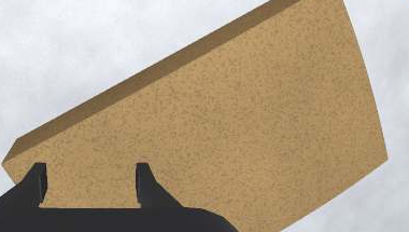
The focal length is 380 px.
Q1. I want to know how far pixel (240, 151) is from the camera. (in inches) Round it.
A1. 7 in.

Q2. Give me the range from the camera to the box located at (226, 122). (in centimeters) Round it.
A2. 18 cm.

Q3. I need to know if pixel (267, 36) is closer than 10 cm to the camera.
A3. No.

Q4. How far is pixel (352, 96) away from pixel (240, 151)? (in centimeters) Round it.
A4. 7 cm.

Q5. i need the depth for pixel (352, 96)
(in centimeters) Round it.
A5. 19 cm.

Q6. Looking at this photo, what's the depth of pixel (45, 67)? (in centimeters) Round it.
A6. 18 cm.

